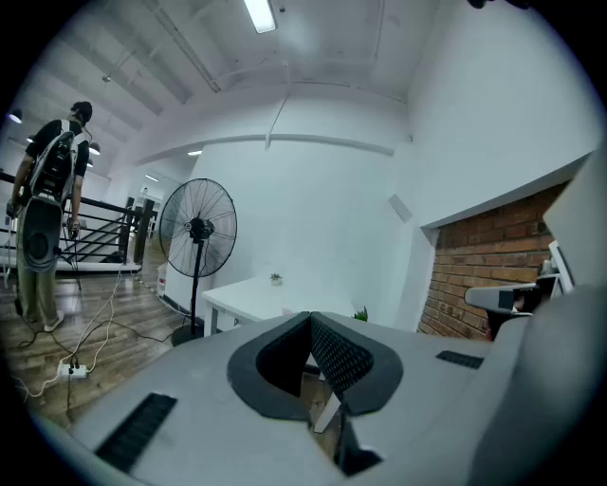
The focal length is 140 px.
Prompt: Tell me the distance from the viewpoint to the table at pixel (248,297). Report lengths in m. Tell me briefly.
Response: Looking through the camera, the table at pixel (248,297) is about 0.688 meters away.

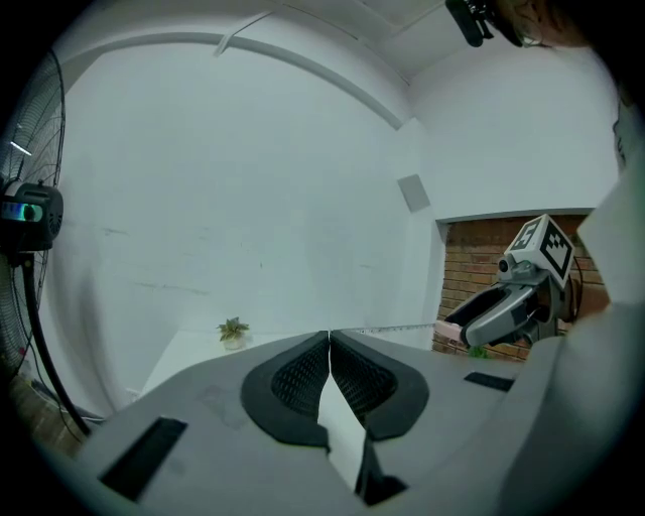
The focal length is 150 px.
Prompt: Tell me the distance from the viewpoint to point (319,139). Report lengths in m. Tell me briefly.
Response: Looking through the camera, point (319,139) is about 0.566 meters away.

